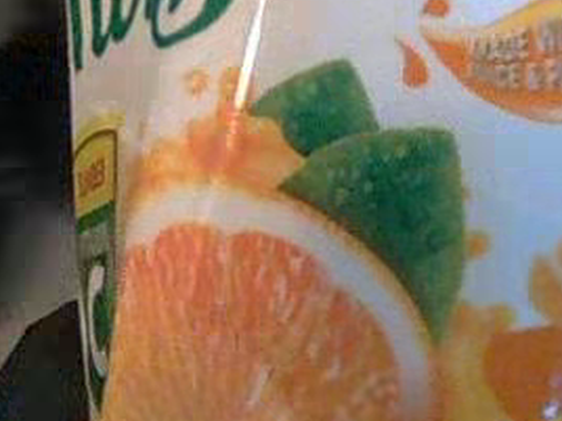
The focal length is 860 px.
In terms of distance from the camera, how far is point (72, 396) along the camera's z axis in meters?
0.072

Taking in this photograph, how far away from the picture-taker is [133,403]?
61mm

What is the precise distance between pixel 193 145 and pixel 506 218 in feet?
0.075

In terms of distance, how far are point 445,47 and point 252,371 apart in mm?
26

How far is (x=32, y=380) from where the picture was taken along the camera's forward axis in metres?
0.073

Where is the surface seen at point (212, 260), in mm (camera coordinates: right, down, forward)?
(-5, 4, 61)

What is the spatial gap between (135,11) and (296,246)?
0.023 meters

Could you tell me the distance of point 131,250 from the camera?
64 millimetres

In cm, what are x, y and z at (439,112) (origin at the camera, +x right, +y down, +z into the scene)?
(1.1, -0.7, 6.0)

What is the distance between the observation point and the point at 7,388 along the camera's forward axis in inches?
2.89

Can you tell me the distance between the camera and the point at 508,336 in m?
0.059

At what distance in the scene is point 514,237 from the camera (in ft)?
0.196

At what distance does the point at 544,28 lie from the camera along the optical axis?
61mm

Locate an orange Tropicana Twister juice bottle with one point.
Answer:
(355, 292)
